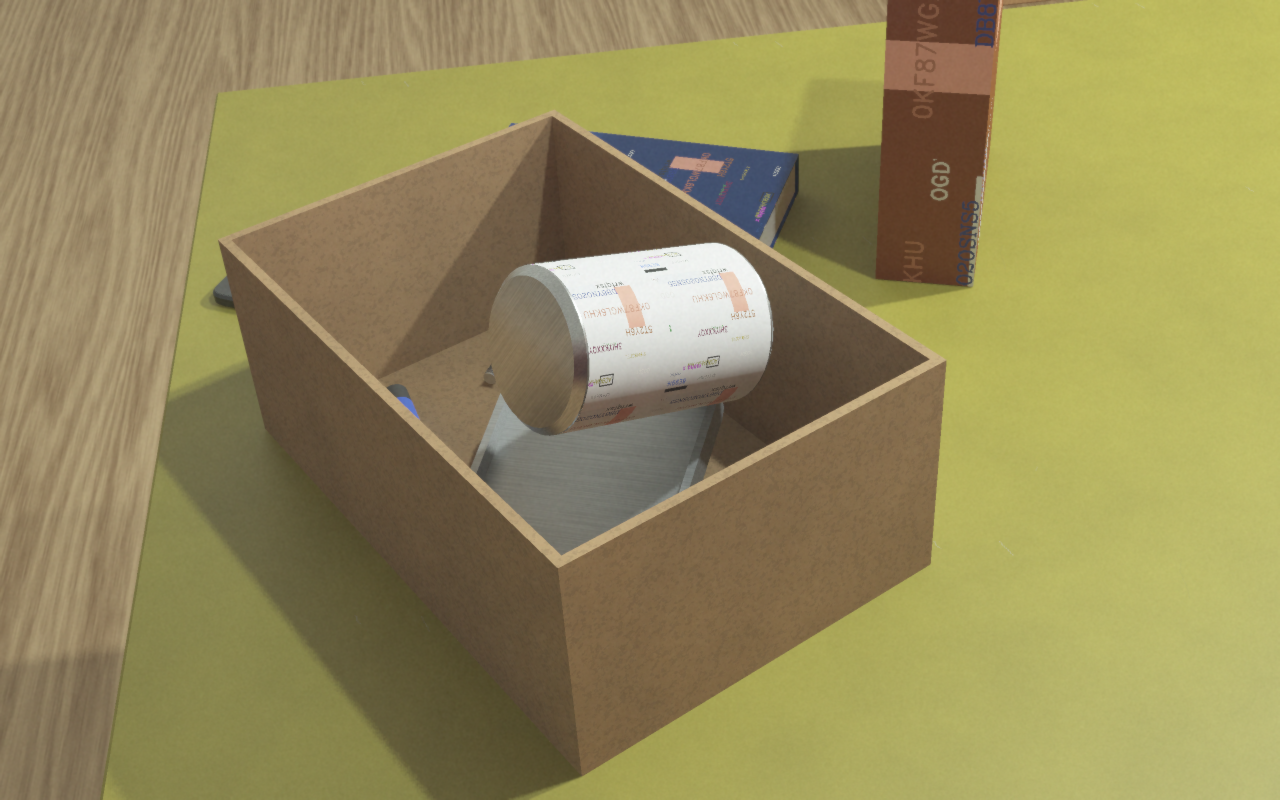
Estimate depth: the can at pixel 628,336.
1) 682 millimetres
2) 2869 millimetres
3) 1399 millimetres
4) 333 millimetres
Answer:
1
What is the distance between the camera and point 754,475?
1) 651 millimetres
2) 1112 millimetres
Answer:
1
How far is point 353,349 from where the picture was taken?
1) 456 millimetres
2) 879 millimetres
3) 237 millimetres
Answer:
2
Determine whether point 599,203 is located at a distance greater than 500 millimetres from the camera.
1) Yes
2) No
Answer:
1
point 97,152 or point 611,546 nearer to camera
1) point 611,546
2) point 97,152
Answer:
1
